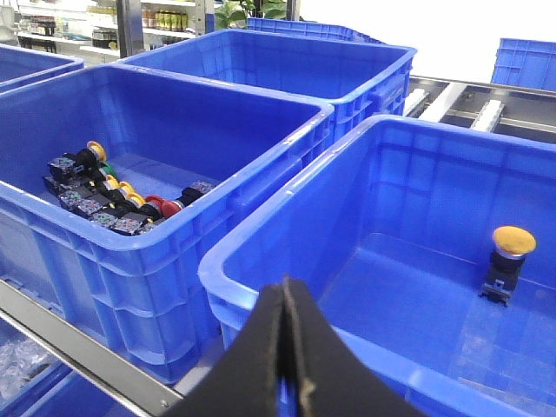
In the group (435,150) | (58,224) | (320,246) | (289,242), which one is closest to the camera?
(58,224)

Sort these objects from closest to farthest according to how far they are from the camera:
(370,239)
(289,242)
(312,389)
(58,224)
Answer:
(312,389) → (58,224) → (289,242) → (370,239)

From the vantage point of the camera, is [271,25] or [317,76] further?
[271,25]

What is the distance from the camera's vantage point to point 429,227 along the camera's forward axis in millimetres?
514

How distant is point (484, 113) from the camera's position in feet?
3.269

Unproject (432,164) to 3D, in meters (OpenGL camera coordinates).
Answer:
(0.173, 0.038, -0.475)

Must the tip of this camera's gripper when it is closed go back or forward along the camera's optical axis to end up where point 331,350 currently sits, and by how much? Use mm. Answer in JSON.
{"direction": "back", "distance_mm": 37}

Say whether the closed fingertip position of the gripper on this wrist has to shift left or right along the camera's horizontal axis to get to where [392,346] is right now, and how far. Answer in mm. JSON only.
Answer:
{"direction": "right", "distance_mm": 110}

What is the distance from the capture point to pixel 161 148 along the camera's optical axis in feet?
2.367

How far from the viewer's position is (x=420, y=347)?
414mm

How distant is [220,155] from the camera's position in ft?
2.142

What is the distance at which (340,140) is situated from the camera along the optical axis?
0.436 metres

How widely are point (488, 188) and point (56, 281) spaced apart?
0.434 metres

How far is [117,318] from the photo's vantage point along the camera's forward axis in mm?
353

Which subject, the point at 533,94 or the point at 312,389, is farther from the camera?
the point at 533,94

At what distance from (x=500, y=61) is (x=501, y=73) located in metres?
0.036

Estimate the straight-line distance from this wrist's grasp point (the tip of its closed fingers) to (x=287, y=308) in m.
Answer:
0.021

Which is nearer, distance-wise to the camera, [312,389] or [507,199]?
[312,389]

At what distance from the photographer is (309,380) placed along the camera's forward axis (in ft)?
0.230

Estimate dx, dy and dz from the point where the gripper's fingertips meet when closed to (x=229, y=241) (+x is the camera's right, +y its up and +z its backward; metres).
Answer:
(-0.035, 0.002, -0.182)

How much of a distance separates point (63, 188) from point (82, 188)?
0.100 feet

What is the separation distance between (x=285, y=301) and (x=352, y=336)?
0.141 meters

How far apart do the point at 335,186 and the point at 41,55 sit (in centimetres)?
60.0

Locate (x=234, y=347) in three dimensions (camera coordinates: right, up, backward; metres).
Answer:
(-0.008, -0.029, -0.082)

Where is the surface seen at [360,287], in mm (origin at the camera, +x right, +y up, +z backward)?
(95, -100, -479)

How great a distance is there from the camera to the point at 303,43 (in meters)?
0.839
